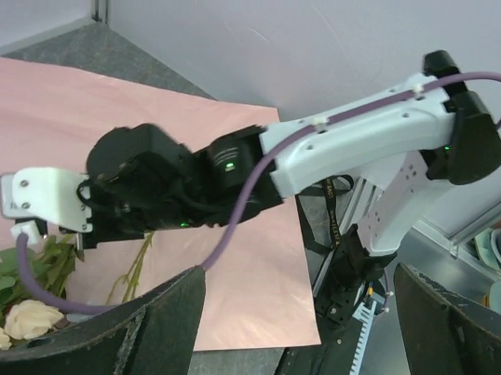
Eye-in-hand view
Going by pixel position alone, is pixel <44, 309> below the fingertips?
Yes.

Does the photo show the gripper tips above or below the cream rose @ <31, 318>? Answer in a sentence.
In the photo, the gripper tips are above the cream rose @ <31, 318>.

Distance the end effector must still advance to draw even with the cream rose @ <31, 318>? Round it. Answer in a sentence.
In the gripper's forward direction, the gap from the tips to the cream rose @ <31, 318> measures 4 inches.

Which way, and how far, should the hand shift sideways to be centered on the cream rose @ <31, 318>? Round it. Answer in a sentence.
Measured left/right from the fingertips, the cream rose @ <31, 318> sits 12 inches left.

